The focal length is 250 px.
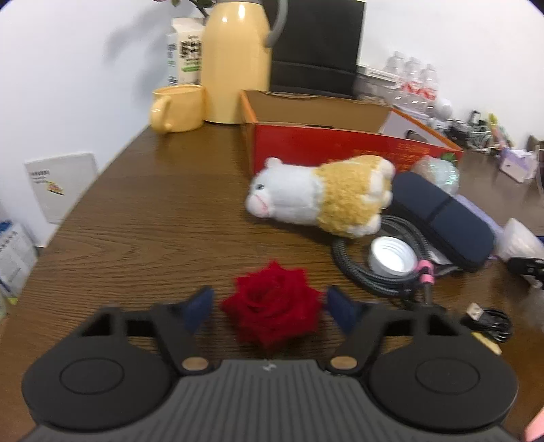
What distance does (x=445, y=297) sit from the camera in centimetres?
18.0

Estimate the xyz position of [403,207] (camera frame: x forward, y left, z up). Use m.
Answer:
(0.232, -0.135, 0.020)

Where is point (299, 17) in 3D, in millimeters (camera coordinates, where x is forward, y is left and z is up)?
(440, -67, 489)

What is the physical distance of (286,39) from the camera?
0.476 metres

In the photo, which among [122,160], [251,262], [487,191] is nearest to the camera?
[251,262]

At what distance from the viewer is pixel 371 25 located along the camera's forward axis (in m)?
0.518

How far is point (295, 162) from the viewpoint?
0.916 ft

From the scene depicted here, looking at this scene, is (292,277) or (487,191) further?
(487,191)

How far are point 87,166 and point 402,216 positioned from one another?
97.5 cm

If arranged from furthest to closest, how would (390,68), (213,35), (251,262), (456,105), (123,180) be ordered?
(456,105), (390,68), (213,35), (123,180), (251,262)

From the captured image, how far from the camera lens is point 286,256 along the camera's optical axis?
0.208m

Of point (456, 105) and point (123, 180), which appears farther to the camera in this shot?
point (456, 105)

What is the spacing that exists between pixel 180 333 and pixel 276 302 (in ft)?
0.231

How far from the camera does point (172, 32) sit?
0.399m

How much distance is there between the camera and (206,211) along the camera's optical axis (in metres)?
0.246

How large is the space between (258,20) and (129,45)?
1.476ft

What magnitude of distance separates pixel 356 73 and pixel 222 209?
20.48 inches

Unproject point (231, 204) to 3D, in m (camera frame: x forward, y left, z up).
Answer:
(0.258, 0.040, 0.023)

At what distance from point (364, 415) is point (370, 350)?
0.028 metres

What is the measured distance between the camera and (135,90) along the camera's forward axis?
60.7cm

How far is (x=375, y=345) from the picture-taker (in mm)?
68

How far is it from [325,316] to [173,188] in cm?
21.3

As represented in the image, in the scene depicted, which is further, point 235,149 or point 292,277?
point 235,149
